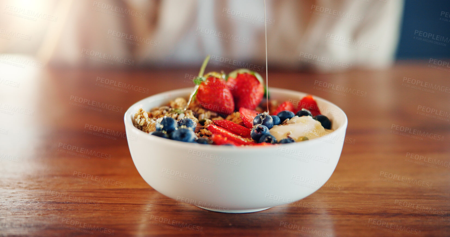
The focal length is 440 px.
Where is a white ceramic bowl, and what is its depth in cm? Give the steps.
Location: (236, 163)
Edge pixels: (133, 161), (336, 163)
Apparent size = √((336 − 133)² + (163 − 161)²) = 203 px
Actual size ≈ 12.8 cm
Distance = focal length × actual size ÷ apparent size = 440 × 12.8 ÷ 203 = 27.7 cm
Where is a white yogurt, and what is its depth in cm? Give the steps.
Location: (299, 129)
Edge pixels: (269, 131), (330, 130)
Apparent size = √((330 − 269)² + (131 − 130)²) = 61 px
Actual size ≈ 4.6 cm
Distance = focal length × actual size ÷ apparent size = 440 × 4.6 ÷ 61 = 33.2 cm
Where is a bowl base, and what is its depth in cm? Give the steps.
Location: (236, 210)
Edge pixels: (196, 206), (271, 207)
Apparent size = √((271 − 196)² + (207 − 206)²) = 75 px
Actual size ≈ 5.1 cm
Distance = focal length × actual size ÷ apparent size = 440 × 5.1 ÷ 75 = 29.9 cm
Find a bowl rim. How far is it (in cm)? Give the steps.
Location: (226, 148)
Edge pixels: (125, 125), (345, 128)
Apparent size = √((345 − 125)² + (128 − 125)²) = 220 px
Actual size ≈ 13.3 cm
Distance = focal length × actual size ÷ apparent size = 440 × 13.3 ÷ 220 = 26.6 cm
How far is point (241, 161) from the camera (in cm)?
26.0
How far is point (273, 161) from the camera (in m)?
0.264
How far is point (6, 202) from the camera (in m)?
0.310
